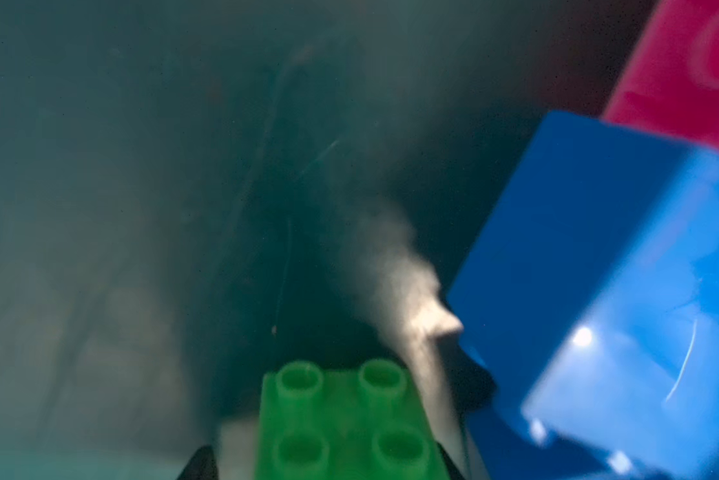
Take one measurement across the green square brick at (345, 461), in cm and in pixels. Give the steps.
Actual size ≈ 3.1 cm
Edges: (257, 461), (442, 461)
Apparent size = 442 − 257 = 185 px
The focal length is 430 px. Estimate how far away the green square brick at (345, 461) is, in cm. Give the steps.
Depth = focal length × actual size / apparent size = 430 × 3.1 / 185 = 7.2 cm
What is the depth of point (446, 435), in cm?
10.0
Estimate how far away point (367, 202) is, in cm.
8.2
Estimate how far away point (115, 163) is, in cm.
7.8
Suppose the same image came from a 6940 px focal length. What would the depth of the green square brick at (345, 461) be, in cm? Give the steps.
Depth = focal length × actual size / apparent size = 6940 × 3.1 / 185 = 116.3 cm
